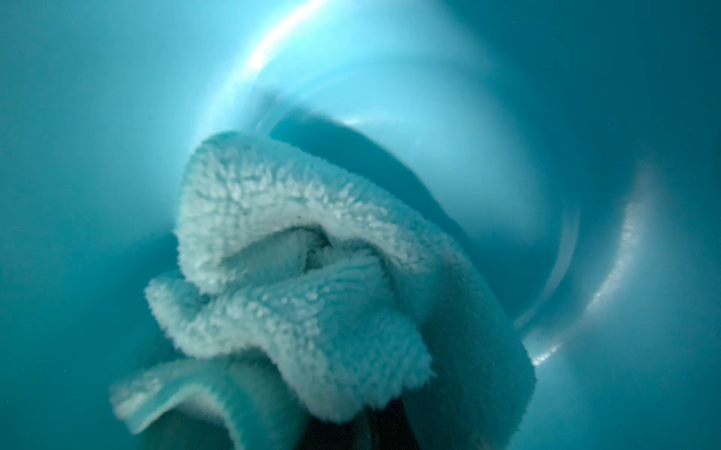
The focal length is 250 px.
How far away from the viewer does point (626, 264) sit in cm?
10.6 cm
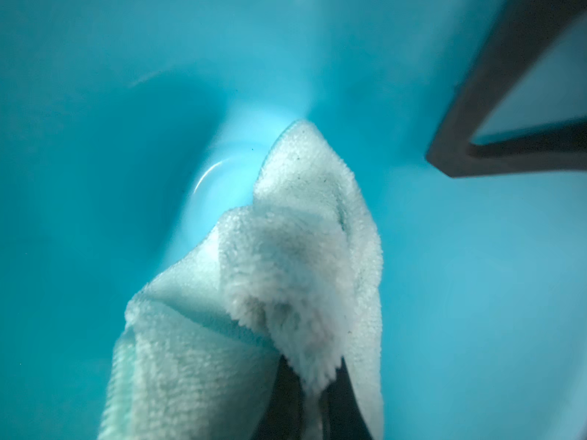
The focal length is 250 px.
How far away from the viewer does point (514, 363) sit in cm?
8.5 cm
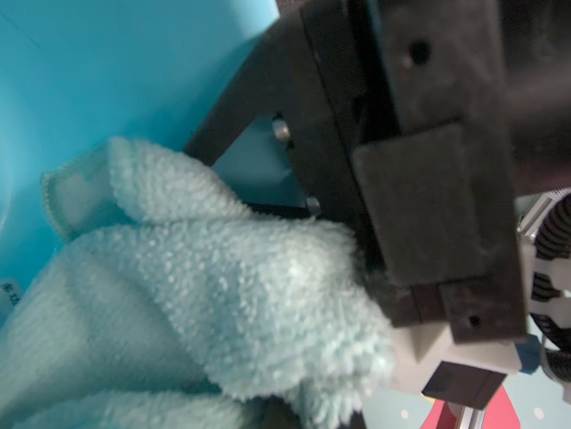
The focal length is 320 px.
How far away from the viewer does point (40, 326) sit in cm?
9.5 cm
